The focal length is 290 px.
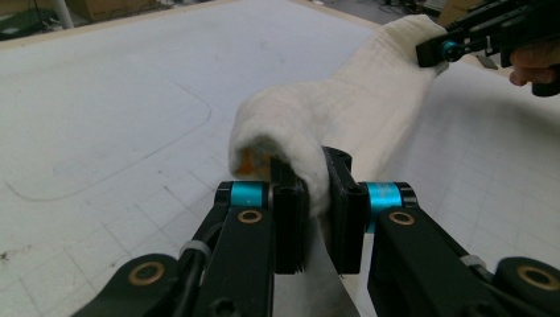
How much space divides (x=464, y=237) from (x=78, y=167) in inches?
10.02

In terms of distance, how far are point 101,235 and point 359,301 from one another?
0.459 ft

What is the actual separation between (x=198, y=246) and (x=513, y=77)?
358 millimetres

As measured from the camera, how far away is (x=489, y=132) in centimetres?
27.2

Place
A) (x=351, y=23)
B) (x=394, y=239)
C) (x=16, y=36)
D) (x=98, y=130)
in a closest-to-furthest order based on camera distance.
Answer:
(x=394, y=239), (x=98, y=130), (x=351, y=23), (x=16, y=36)

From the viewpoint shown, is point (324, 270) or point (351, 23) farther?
point (351, 23)

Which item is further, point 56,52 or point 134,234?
point 56,52

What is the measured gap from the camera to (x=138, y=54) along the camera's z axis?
12.19 inches

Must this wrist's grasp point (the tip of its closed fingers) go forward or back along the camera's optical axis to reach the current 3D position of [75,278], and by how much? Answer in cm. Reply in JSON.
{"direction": "forward", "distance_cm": 2.5}

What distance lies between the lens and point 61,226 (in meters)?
0.16

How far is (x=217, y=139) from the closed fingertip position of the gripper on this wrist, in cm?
12.7

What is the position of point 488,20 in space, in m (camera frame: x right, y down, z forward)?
(0.192, -0.128, 0.263)

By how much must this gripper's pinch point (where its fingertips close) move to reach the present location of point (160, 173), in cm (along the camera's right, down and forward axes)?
(-9.0, 0.3, 7.8)

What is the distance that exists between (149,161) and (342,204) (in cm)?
16.1

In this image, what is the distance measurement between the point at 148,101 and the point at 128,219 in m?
0.12

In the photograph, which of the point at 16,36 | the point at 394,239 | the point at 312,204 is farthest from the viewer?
the point at 16,36

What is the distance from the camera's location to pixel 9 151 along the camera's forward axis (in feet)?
0.63

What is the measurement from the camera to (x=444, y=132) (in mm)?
264

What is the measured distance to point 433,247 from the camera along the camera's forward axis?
0.193ft

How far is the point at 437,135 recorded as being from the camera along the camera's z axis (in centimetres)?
26.0

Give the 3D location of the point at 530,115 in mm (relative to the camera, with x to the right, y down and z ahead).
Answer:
(270, -46, 307)

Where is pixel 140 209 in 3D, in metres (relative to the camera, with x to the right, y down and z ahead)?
(-0.083, 0.030, 0.170)

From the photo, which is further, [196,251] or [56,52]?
[56,52]

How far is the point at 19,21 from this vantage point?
169.0cm

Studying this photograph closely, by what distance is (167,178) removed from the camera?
0.19m

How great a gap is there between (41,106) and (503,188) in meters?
0.37

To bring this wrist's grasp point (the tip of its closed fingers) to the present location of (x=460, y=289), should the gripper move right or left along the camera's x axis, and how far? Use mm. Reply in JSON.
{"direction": "right", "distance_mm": 21}
